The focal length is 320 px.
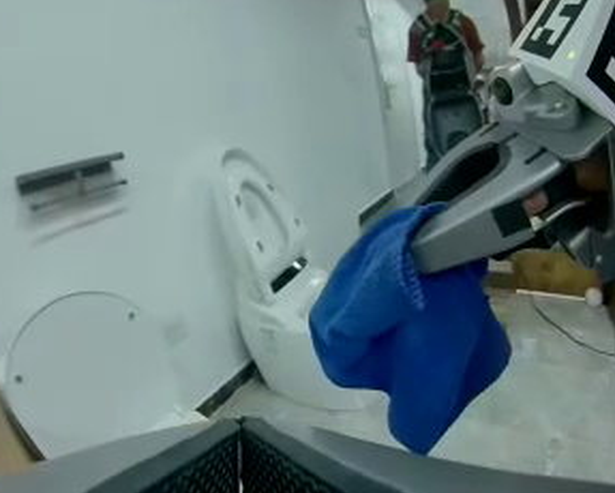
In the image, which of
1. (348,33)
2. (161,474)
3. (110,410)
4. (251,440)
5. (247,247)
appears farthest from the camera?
(348,33)

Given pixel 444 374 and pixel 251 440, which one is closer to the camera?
pixel 251 440

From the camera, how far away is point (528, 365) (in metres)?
1.28

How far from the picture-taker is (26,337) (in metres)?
0.47

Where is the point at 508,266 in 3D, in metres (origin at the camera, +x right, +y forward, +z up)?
(1.158, 1.780, -0.109)

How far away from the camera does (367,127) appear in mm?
2579

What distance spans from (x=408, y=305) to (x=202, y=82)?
1.29m

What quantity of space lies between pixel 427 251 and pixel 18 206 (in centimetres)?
93.4

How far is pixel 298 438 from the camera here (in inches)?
3.52

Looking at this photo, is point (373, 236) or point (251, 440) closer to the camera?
point (251, 440)

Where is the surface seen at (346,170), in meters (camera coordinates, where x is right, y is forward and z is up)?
(0.273, 2.248, 0.525)

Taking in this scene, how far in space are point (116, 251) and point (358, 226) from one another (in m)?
1.84

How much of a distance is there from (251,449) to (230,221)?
1060 mm

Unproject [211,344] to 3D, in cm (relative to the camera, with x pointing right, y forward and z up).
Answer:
(-38.5, 124.3, -40.2)

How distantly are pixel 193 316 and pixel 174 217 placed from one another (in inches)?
15.20

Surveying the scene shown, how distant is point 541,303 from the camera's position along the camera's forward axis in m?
1.65

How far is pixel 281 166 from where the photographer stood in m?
1.61

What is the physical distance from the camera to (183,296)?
112.2 centimetres

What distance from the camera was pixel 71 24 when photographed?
0.71 meters

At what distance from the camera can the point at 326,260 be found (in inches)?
80.51

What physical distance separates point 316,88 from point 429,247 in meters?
1.97

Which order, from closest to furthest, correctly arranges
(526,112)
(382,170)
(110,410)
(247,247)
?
1. (526,112)
2. (110,410)
3. (247,247)
4. (382,170)

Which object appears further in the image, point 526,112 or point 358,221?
point 358,221
